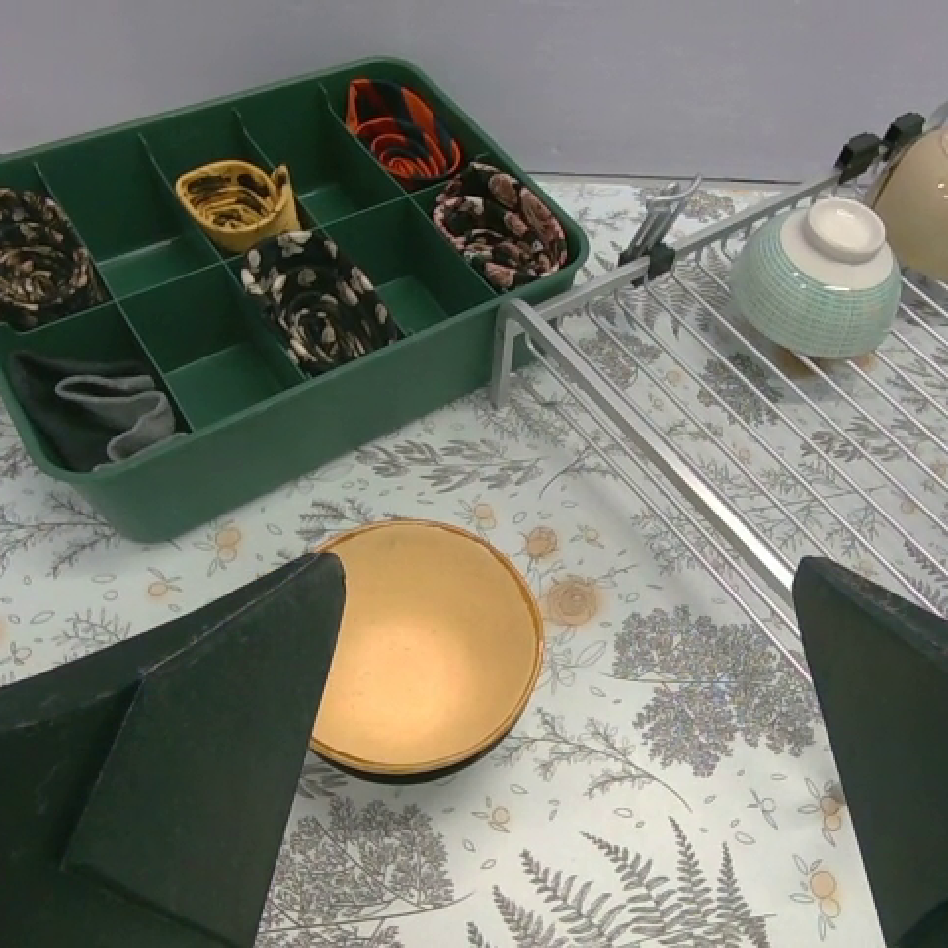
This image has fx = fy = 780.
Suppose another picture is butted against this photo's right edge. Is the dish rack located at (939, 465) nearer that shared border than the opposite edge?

yes

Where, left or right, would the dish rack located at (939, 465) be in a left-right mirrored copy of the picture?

left

